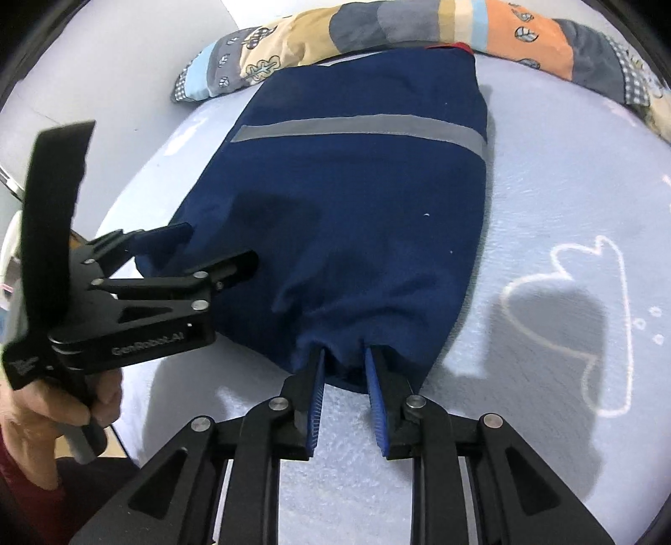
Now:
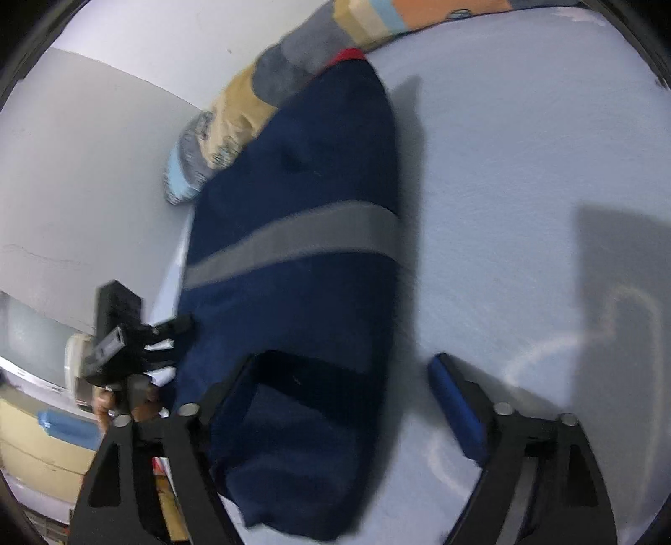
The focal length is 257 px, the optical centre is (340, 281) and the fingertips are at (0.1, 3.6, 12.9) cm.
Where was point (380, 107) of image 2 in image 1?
[478, 89]
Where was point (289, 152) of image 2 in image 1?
[408, 81]
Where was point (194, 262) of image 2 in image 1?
[262, 123]
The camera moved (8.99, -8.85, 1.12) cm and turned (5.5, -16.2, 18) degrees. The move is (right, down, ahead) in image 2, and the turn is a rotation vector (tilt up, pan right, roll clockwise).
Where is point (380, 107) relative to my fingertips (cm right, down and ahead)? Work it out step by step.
In image 1: (478, 89)
Lens distortion: too large to triangulate
Estimated depth ≈ 13.9 cm
Right of the camera ≈ 2.6 cm
Down from the camera ≈ -11.4 cm
From the fingertips = (right, down, depth) - fingertips = (2.6, -11.4, 13.9) - (0.1, 3.6, 12.9) = (2.5, -15.0, 1.0) cm
Would the fingertips close on that exact spot? no
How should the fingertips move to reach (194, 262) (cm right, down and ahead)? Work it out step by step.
In image 1: (262, 123)
Lens distortion: large, but it mostly cancels out here
Without the rotation = (262, 123) rotated by (-5.5, 16.2, -18) degrees = (302, 181)
Parallax in x = 302 - 194 = 108 px
Pixels from centre = 302 - 340 = -38 px
Depth = (focal length * move right - pixels from centre * move ahead) / parallax = (257 * 8.99 - (-38) * 1.12) / 108 = (2310.43 - (-42.56)) / 108 = 2352.99 / 108 = 21.8 cm
Right of the camera ≈ -14.0 cm
Down from the camera ≈ -1.9 cm
From the fingertips = (right, down, depth) - fingertips = (-14.0, -1.9, 21.8) - (0.1, 3.6, 12.9) = (-14.1, -5.5, 8.9) cm
Would the fingertips close on that exact spot? no
